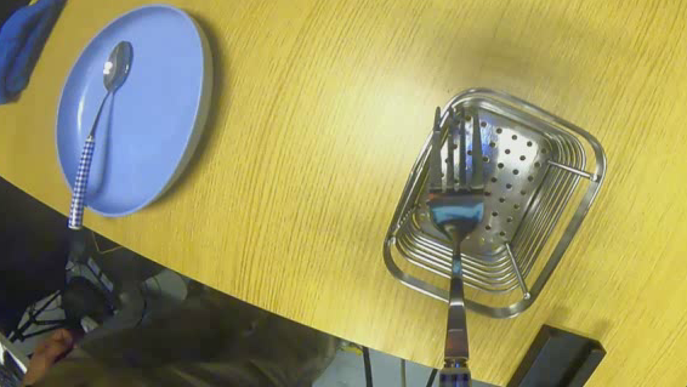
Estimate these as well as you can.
(1) dist the round blue plate @ column 162, row 115 to the wooden table @ column 647, row 140? Use mm. Just the number.
Solution: 372
(2) Report the point-to-point distance between the spot at pixel column 588, row 40 and the spot at pixel column 255, row 235. Use mm. Just the number.
Solution: 290
(3) Work out how far the spot at pixel column 187, row 81 is from the camera's viewpoint. Use mm. Just the number.
Solution: 298
(4) depth of the round blue plate @ column 162, row 115
Use mm. Just the number.
Solution: 311
(5) Could you estimate how far the spot at pixel column 382, row 225 is from the camera? Use mm. Just the number.
Solution: 276
